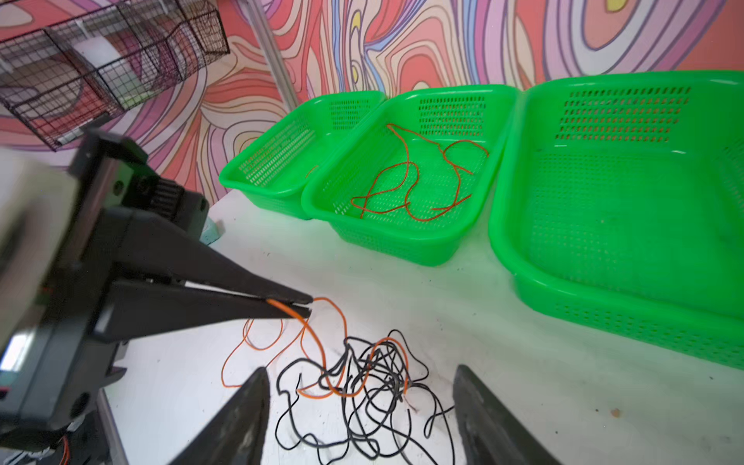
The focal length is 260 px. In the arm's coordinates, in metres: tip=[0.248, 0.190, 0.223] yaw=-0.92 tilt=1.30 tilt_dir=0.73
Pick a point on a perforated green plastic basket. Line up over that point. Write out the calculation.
Perforated green plastic basket: at (616, 231)
Where the gripper would land: below the image
Offset right in the image ~ 0.281 m
Offset up in the image ~ 0.198 m
Image right, in the arm's axes = (cos(yaw), sin(yaw)) = (cos(-0.92), sin(-0.92)) = (0.606, -0.796)
Image up, in the arm's axes = (-sin(yaw), cos(yaw)) = (0.796, 0.606)
Move = offset right * image right + offset up * image up = 0.281 * (0.606, -0.796) + 0.198 * (0.796, 0.606) = (0.328, -0.104) m
Target = tip + move = (0.248, 0.190) + (0.328, -0.104) = (0.576, 0.086) m
Length of the move = sqrt(0.328**2 + (-0.104)**2) = 0.344 m
Lined up already (within 0.02 m)? 0.344 >= 0.02, so no
